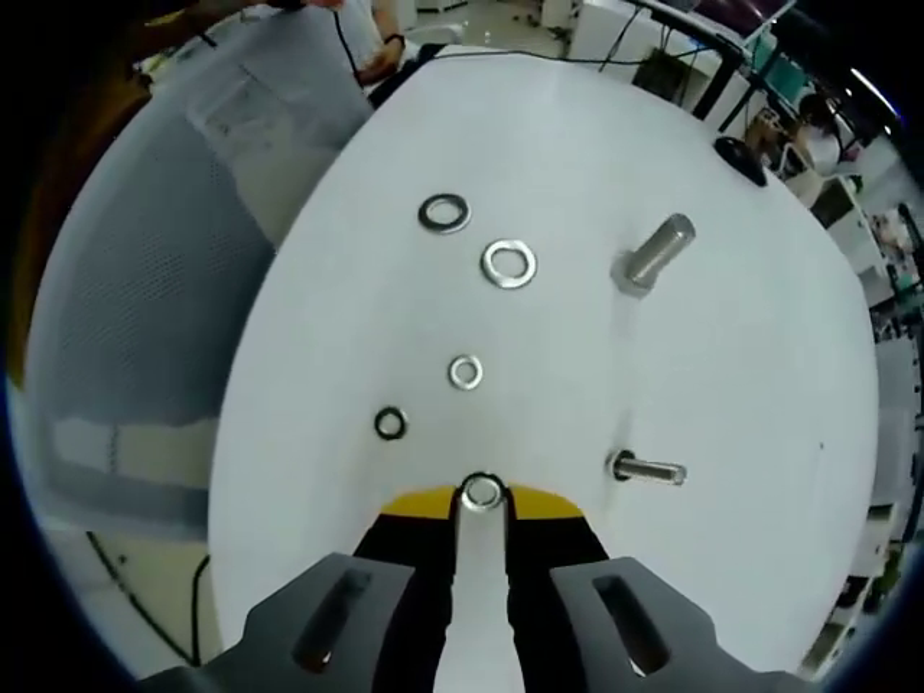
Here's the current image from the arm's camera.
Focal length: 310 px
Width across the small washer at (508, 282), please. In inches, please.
The width across the small washer at (508, 282) works out to 1.4 inches.
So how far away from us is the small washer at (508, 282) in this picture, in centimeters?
The small washer at (508, 282) appears at a camera distance of 18.1 centimeters.
